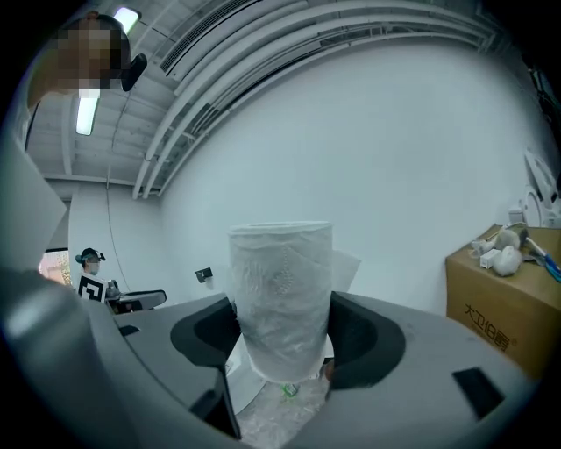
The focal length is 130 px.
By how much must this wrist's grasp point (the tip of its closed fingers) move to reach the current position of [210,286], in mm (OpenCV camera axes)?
(-828, 675, 1261)

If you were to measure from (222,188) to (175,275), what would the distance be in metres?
1.817

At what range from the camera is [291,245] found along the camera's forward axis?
71 mm

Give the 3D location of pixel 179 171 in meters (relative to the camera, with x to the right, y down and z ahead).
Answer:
(-1.533, -0.795, 1.611)

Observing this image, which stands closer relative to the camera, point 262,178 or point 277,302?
point 277,302

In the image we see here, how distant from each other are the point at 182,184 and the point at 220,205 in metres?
0.923

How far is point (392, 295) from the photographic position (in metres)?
0.654

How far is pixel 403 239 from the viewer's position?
0.632m

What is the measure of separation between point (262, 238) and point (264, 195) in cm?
97.8

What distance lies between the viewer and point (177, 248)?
1.678 m

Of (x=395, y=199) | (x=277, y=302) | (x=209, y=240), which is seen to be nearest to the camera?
(x=277, y=302)

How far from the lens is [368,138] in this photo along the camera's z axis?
68.3 centimetres

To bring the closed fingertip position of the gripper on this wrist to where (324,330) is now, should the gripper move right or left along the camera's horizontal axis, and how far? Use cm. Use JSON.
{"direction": "right", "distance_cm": 4.2}

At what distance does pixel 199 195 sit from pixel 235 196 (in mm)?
591

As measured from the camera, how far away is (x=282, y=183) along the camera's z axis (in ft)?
3.101

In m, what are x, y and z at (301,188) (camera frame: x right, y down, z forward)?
(0.133, -0.251, 0.887)

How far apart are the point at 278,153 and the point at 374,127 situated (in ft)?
2.353

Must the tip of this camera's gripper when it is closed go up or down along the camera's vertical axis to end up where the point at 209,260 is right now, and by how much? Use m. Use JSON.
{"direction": "down", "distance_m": 0.339}

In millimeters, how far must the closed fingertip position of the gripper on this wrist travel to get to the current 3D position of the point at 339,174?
854

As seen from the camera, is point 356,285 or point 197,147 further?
point 197,147

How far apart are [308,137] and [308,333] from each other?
3.485 feet

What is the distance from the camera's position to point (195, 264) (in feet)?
4.811

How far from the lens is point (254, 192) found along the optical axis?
104.9 centimetres

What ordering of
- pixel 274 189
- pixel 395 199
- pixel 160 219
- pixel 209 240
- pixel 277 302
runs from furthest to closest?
1. pixel 160 219
2. pixel 209 240
3. pixel 274 189
4. pixel 395 199
5. pixel 277 302

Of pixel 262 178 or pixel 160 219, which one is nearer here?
pixel 262 178

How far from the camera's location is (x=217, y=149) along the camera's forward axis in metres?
1.238

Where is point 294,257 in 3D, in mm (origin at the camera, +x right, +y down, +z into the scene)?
(7, 18, 72)
